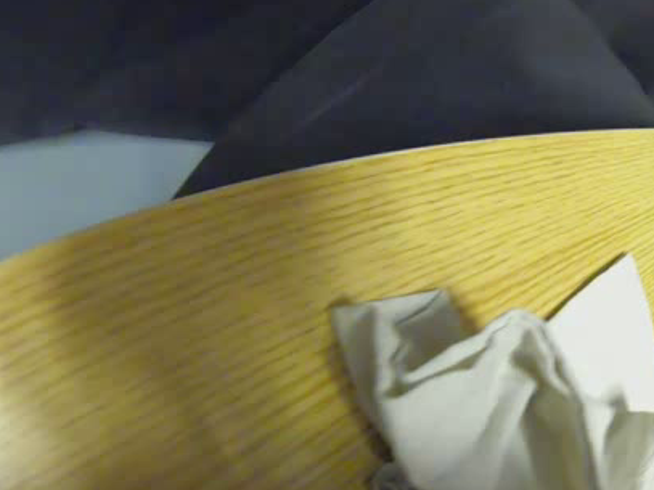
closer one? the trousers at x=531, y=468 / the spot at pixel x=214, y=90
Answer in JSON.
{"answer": "trousers at x=531, y=468"}
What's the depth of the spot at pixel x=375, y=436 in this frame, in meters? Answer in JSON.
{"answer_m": 0.136}
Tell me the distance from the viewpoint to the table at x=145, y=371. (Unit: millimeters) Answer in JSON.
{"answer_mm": 111}
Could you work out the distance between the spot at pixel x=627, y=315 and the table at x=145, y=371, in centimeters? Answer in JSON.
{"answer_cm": 22.2}
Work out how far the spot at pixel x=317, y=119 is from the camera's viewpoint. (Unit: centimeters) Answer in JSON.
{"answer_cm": 49.4}
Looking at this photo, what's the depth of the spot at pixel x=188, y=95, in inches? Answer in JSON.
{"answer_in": 19.5}
